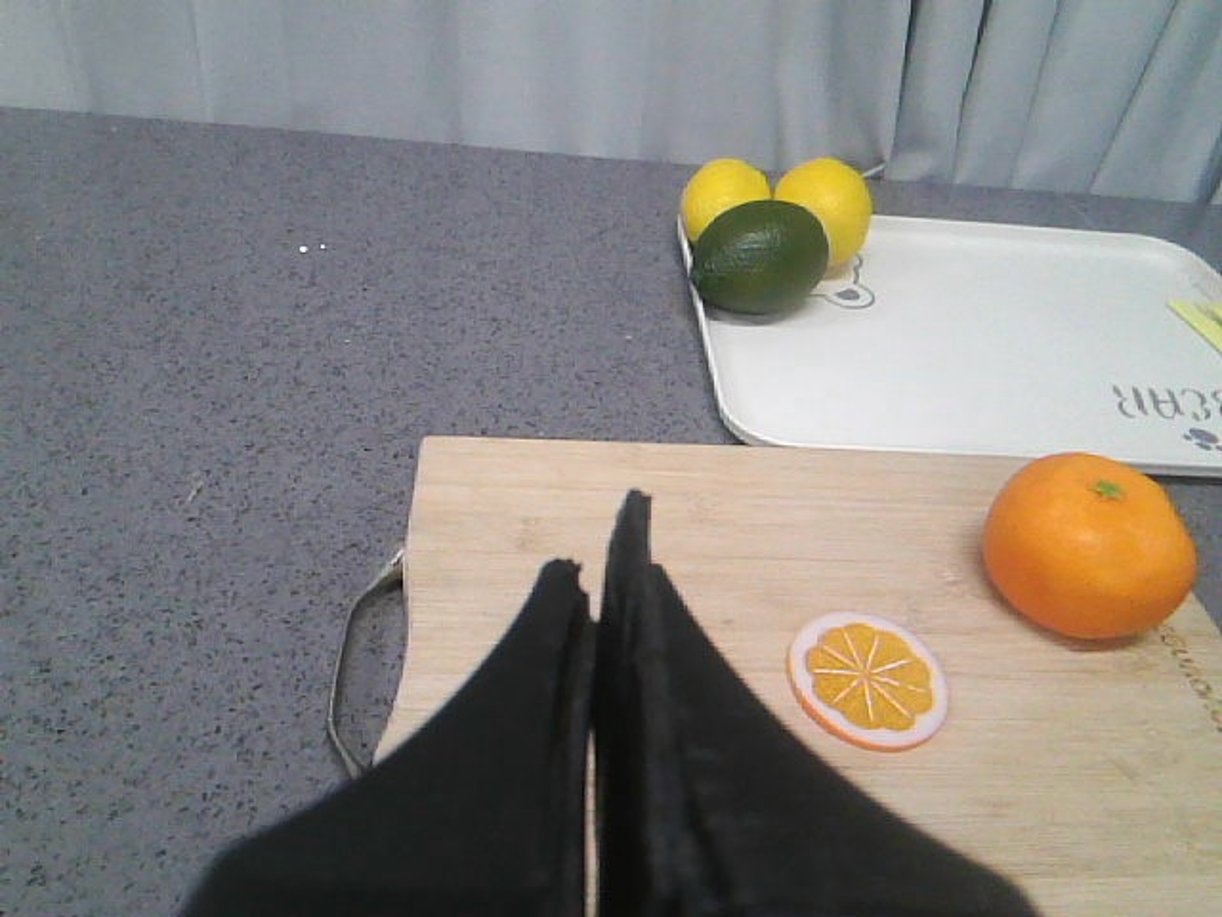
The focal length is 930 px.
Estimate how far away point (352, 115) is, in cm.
70.5
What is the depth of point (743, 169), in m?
0.601
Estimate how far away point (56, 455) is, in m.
0.413
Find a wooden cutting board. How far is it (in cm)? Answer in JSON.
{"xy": [1072, 768], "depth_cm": 32.9}
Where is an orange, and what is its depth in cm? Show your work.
Location: (1089, 543)
Edges: (1090, 453), (1090, 637)
Span in pixels = 637 − 453 = 184 px
Real span ≈ 7.2 cm
Depth = focal length × real span / span in pixels = 930 × 7.2 / 184 = 36.4 cm
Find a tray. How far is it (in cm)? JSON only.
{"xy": [969, 339], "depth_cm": 56.9}
